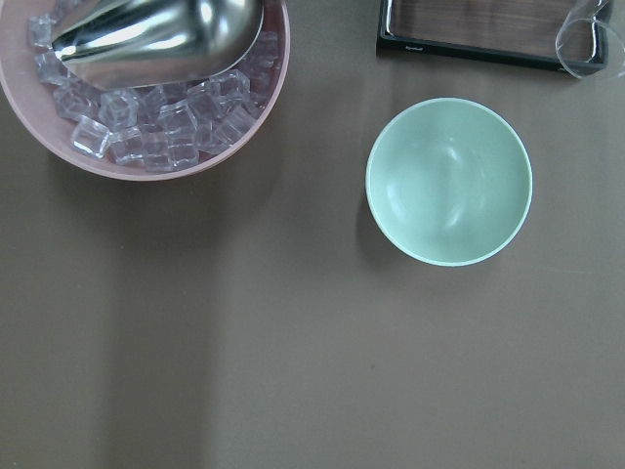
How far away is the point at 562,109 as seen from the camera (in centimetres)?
42.5

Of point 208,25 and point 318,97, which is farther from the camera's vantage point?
point 318,97

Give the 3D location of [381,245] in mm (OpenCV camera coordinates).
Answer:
(61, 11, 408)

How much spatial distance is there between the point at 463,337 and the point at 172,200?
0.287 meters

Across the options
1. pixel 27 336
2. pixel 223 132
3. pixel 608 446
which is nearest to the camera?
pixel 223 132

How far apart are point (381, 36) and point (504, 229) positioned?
20.0cm

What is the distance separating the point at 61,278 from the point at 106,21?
0.705ft

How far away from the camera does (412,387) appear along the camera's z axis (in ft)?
1.320

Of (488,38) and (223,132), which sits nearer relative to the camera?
(223,132)

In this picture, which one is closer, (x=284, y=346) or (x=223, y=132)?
(x=223, y=132)

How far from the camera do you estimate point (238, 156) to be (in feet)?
1.323

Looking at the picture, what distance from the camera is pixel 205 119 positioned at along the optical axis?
34.1 centimetres

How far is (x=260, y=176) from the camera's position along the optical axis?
404 millimetres

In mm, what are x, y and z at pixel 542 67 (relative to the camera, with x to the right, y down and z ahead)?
(214, -155, 422)

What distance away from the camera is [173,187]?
39.8 centimetres

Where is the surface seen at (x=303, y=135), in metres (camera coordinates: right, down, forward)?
(-0.009, -0.088, 0.408)

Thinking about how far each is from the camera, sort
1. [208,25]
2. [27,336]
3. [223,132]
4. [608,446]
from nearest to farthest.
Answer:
[208,25] < [223,132] < [27,336] < [608,446]

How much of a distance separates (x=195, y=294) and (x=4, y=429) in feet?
0.636

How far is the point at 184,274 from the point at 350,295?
5.80 inches

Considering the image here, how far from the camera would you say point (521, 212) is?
14.19 inches

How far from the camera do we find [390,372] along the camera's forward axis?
1.318 ft

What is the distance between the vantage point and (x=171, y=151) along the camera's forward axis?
0.348 m

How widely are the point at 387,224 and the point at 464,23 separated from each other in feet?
0.682
